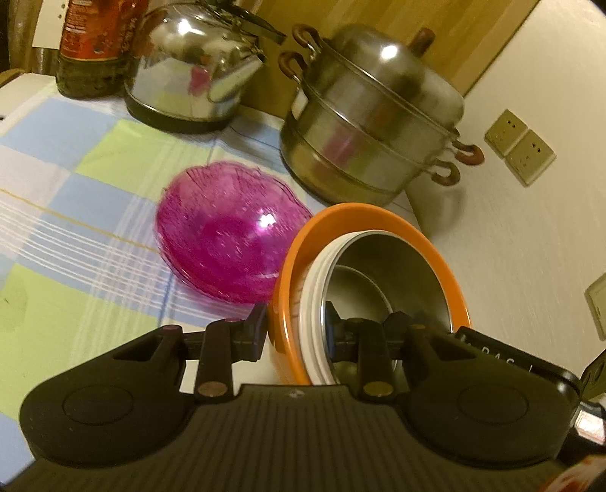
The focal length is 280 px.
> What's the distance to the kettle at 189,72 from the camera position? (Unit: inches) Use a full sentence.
The camera is separated from the kettle at 189,72 by 14 inches.
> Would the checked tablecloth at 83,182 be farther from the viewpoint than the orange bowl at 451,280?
yes
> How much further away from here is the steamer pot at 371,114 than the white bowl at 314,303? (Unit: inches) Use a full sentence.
The range offset of the steamer pot at 371,114 beyond the white bowl at 314,303 is 9 inches.
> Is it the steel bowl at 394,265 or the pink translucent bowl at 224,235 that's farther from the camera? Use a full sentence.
When the steel bowl at 394,265 and the pink translucent bowl at 224,235 are compared by camera distance, the farther is the pink translucent bowl.
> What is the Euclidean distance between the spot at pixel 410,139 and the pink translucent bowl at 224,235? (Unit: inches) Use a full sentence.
Measured point to point, the spot at pixel 410,139 and the pink translucent bowl at 224,235 are 11 inches apart.
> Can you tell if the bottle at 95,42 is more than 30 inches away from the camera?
no
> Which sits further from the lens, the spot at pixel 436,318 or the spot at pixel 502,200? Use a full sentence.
Between the spot at pixel 502,200 and the spot at pixel 436,318, the more distant from the lens is the spot at pixel 502,200.
